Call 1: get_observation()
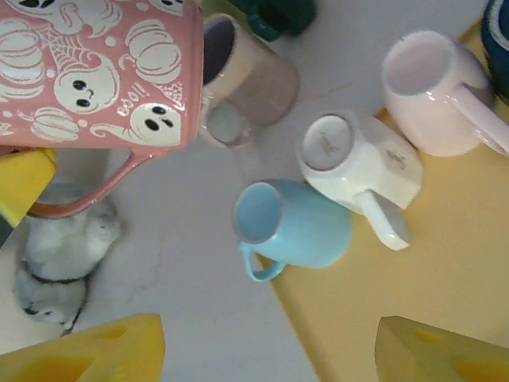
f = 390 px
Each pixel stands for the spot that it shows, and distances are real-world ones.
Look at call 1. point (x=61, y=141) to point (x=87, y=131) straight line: 16 mm.
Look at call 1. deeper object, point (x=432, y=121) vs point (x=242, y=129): Point (x=242, y=129).
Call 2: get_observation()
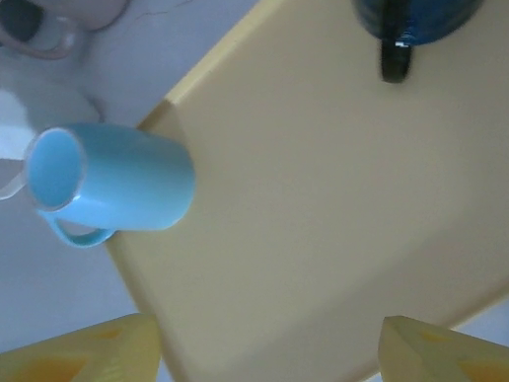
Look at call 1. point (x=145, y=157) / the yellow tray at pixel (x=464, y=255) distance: 268 mm.
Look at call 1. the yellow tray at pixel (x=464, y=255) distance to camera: 319 mm.
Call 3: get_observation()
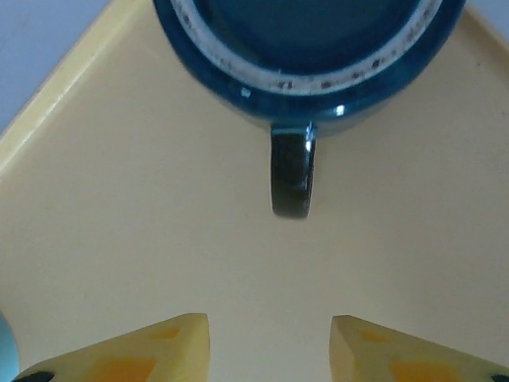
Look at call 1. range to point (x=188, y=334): 502 mm.
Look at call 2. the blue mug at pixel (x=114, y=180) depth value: 256 mm.
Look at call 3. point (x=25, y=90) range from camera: 201 mm.
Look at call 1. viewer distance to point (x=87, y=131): 191 mm.
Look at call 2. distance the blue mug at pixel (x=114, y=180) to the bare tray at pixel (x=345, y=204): 159 mm.
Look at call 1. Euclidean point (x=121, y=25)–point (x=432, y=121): 226 mm.
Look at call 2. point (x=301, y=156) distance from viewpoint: 290 mm.
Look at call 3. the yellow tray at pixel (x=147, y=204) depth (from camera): 196 mm.
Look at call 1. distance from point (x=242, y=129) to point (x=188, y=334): 273 mm.
